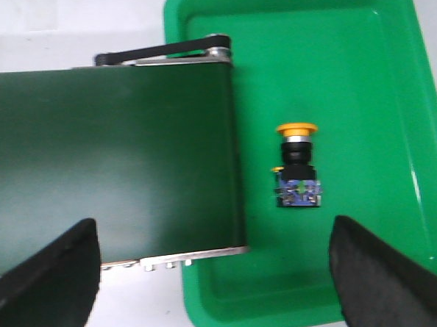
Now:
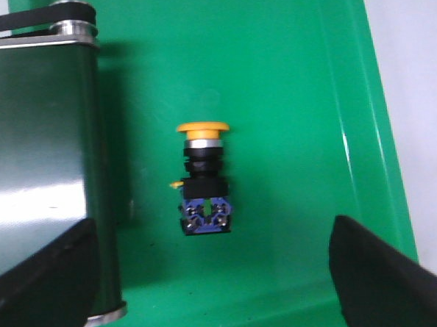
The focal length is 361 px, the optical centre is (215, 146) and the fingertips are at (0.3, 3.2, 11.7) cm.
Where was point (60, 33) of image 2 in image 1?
[210, 55]
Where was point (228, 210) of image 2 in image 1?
[317, 191]
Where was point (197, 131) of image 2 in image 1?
[294, 130]
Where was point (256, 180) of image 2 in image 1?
[336, 171]
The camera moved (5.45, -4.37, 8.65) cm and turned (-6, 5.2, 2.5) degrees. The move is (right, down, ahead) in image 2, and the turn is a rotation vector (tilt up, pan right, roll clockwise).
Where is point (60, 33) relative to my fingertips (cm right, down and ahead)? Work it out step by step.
Same point in image 1: (210, 55)
Lens distortion: small
Without the rotation = (210, 55) rotated by (6, -5.2, -2.5) degrees = (171, 14)
Parallax in x = 171 − 60 = 111 px
Pixels from centre = 171 − 215 = -44 px
Depth = (focal length × move right − pixels from centre × move ahead) / parallax = (361 × 5.45 − (-44) × 8.65) / 111 = (1967.45 − (-380.6)) / 111 = 2348.05 / 111 = 21.2 cm
Right of the camera = (x − centre x) × depth / focal length = (60 − 215) × 21.2 / 361 = -9.1 cm
Down from the camera = (y − centre y) × depth / focal length = (33 − 146) × 21.2 / 361 = -6.6 cm
Offset = (right, down, depth) − fingertips = (-9.1, -6.6, 21.2) − (0.3, 3.2, 11.7) = (-9.4, -9.8, 9.5) cm
Between the fingers? no
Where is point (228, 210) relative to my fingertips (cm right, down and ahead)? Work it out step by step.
Same point in image 1: (317, 191)
Lens distortion: small
Without the rotation = (317, 191) rotated by (6, -5.2, -2.5) degrees = (283, 149)
Parallax in y = 149 − 210 = -61 px
Pixels from centre = 149 − 146 = 3 px
Depth = (focal length × move down − pixels from centre × move ahead) / parallax = (361 × (-4.37) − 3 × 8.65) / (-61) = (-1577.57 − 25.95) / (-61) = -1603.52 / (-61) = 26.3 cm
Right of the camera = (x − centre x) × depth / focal length = (228 − 215) × 26.3 / 361 = 0.9 cm
Down from the camera = (y − centre y) × depth / focal length = (210 − 146) × 26.3 / 361 = 4.7 cm
Offset = (right, down, depth) − fingertips = (0.9, 4.7, 26.3) − (0.3, 3.2, 11.7) = (0.6, 1.5, 14.6) cm
Between the fingers? no
